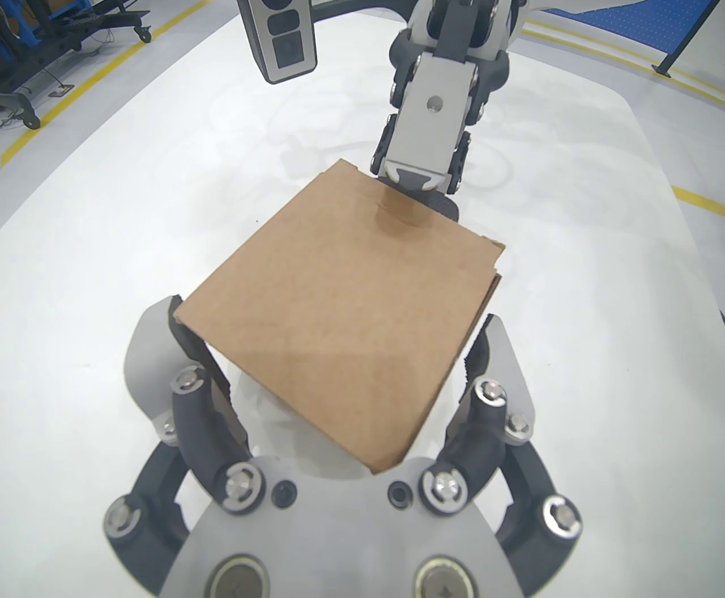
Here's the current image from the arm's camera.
1. which one closer to camera, the carton at pixel <345, 317> or the spot at <419, 496>? Reply in plain English.
Comparing the carton at pixel <345, 317> and the spot at <419, 496>, the smaller distance from the camera belongs to the spot at <419, 496>.
2. Which one is closer up, the spot at <272, 176> or the spot at <312, 488>? Reply in plain English.
Between the spot at <272, 176> and the spot at <312, 488>, the lens is nearest to the spot at <312, 488>.
3. Is the spot at <643, 326> farther from the camera than the spot at <302, 350>, or is it the other way around? Reply in plain English.
Of the spot at <643, 326> and the spot at <302, 350>, the one with the larger depth is the spot at <643, 326>.
